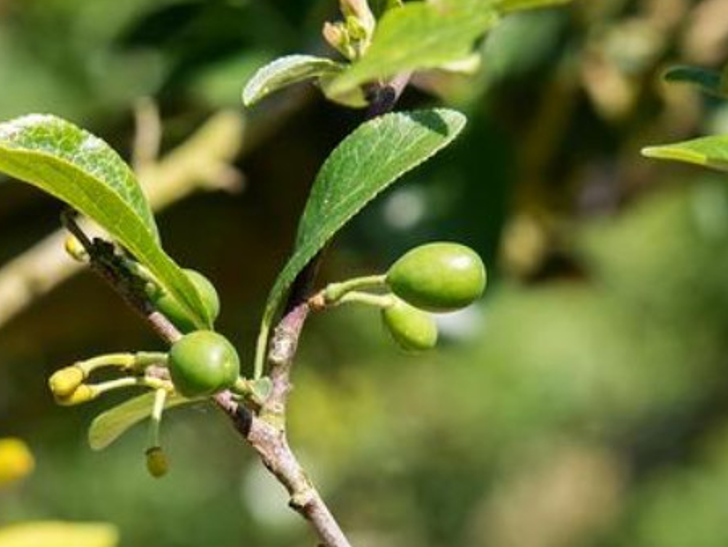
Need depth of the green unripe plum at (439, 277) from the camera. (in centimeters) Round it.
43 centimeters
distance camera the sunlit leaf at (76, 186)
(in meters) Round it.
0.43 meters
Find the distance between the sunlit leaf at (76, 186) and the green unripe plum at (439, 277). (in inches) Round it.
2 inches
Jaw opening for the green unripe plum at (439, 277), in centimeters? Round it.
1 centimeter
